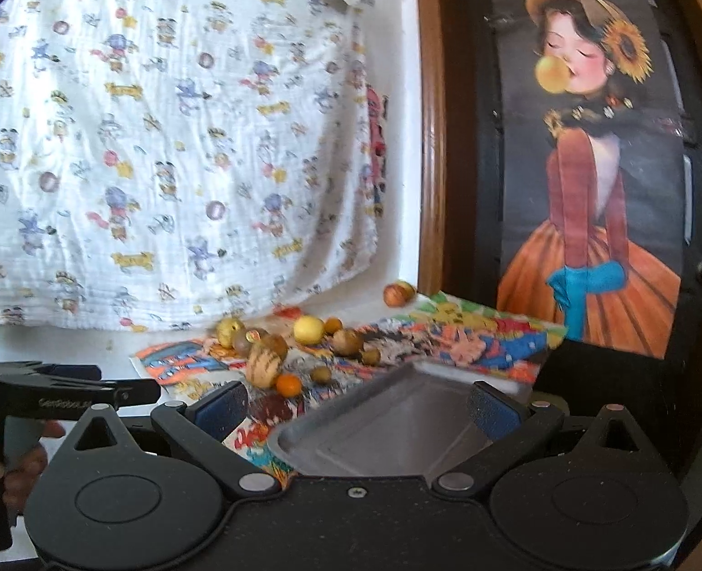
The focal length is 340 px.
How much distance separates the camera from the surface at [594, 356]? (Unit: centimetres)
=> 80.2 cm
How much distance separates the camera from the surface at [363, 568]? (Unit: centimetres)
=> 3.5 cm
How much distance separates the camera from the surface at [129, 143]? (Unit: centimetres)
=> 41.8 cm
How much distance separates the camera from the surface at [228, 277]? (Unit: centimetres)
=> 57.6 cm
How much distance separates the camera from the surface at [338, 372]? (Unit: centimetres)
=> 48.8 cm
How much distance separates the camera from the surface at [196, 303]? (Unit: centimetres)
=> 53.5 cm
